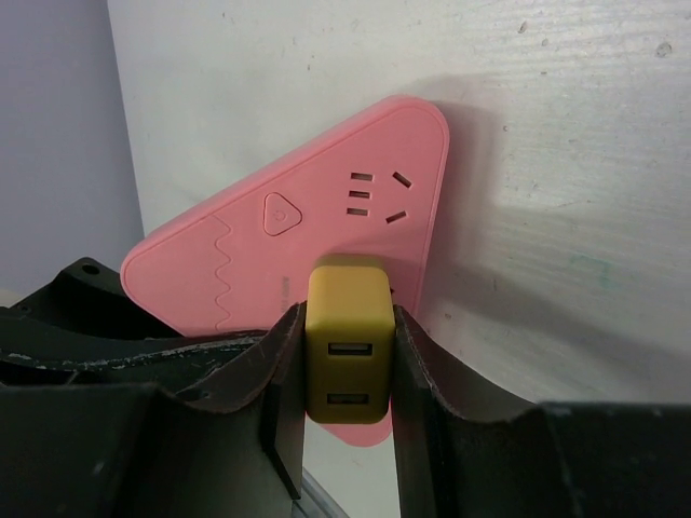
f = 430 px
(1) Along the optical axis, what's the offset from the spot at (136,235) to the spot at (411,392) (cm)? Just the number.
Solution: -50.6
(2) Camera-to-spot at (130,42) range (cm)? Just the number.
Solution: 42.9
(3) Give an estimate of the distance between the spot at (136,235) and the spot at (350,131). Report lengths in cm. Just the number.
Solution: 53.6
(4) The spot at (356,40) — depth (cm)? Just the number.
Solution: 19.1
